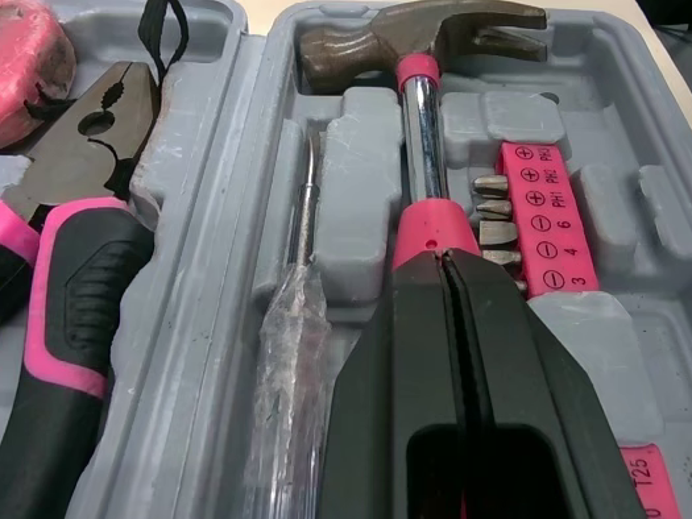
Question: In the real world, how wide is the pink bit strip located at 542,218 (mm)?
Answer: approximately 17 mm

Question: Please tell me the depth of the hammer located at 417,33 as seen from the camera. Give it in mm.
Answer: approximately 157 mm

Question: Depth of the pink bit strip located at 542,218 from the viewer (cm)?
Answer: approximately 12.4 cm

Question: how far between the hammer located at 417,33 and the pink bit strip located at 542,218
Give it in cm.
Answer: approximately 7.2 cm

